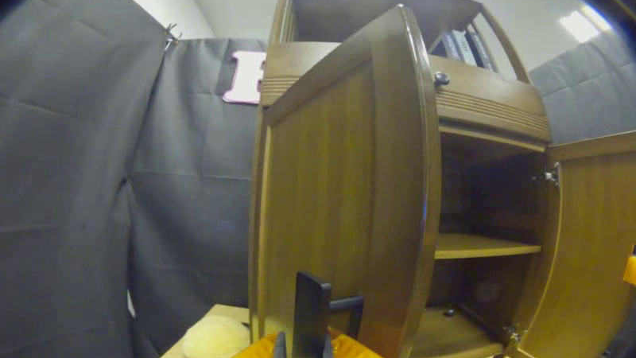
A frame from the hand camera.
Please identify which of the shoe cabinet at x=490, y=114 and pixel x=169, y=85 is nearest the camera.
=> the shoe cabinet at x=490, y=114
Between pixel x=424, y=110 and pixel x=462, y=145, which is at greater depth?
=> pixel x=462, y=145
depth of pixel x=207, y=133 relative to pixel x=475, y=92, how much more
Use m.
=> 0.60 metres
